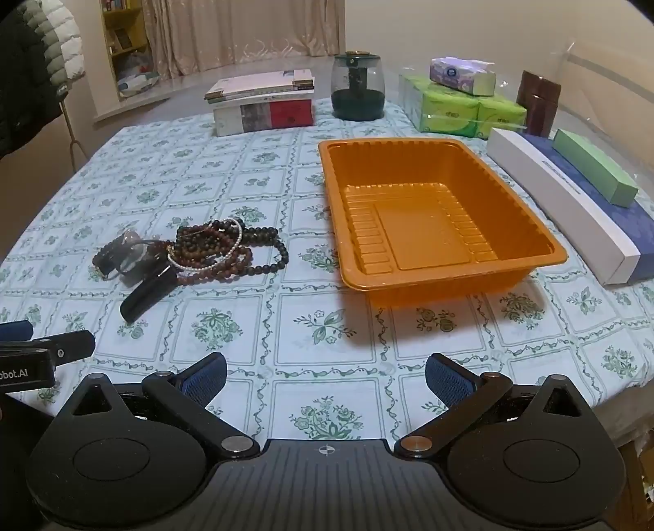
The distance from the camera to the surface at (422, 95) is 49 cm.
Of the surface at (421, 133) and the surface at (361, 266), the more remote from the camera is the surface at (421, 133).
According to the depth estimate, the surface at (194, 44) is 143 cm from the camera.
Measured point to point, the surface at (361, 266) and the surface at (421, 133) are 38 cm apart.
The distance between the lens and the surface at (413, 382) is 21 cm.
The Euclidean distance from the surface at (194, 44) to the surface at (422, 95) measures 188 cm.
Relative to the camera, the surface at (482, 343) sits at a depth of 23 cm.
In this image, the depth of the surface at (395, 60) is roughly 109 cm.
